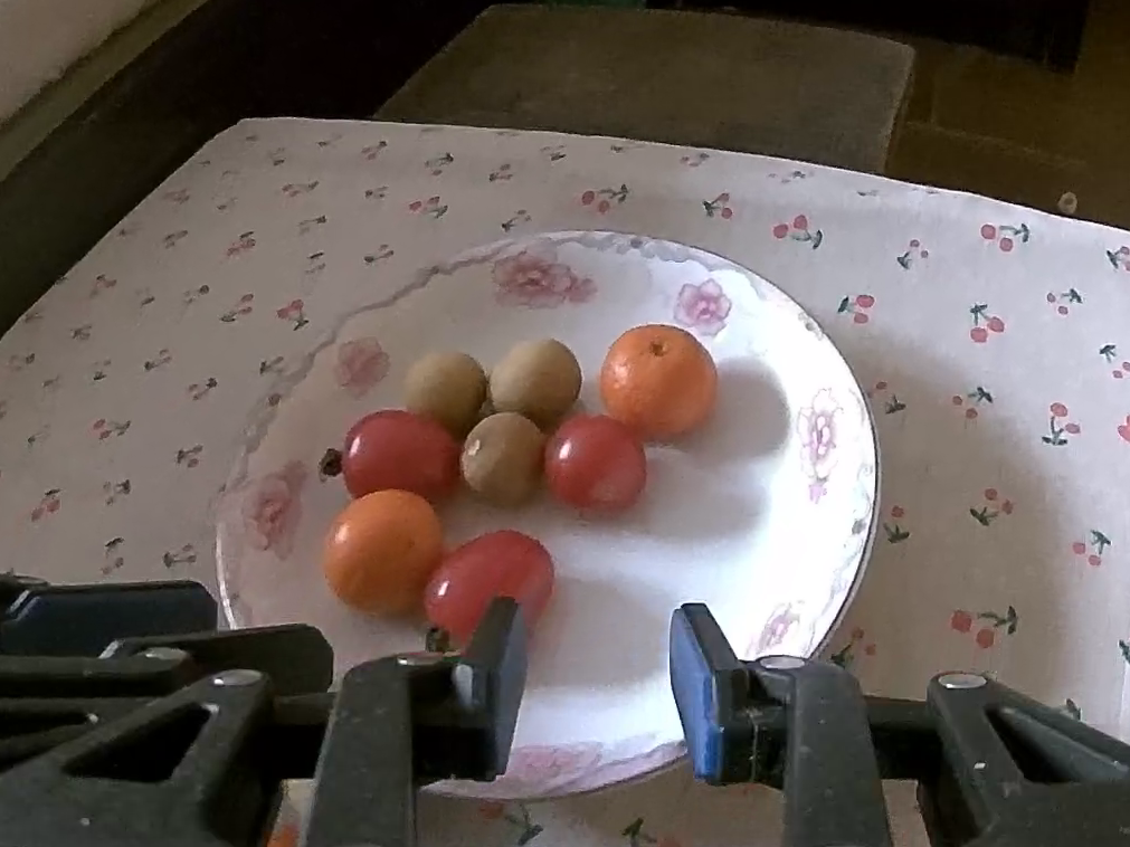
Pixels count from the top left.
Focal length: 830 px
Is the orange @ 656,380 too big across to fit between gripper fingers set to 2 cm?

yes

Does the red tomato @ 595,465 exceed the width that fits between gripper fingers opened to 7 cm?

no

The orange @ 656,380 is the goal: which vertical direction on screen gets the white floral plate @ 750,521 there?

up

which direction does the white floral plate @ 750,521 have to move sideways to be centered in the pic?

left

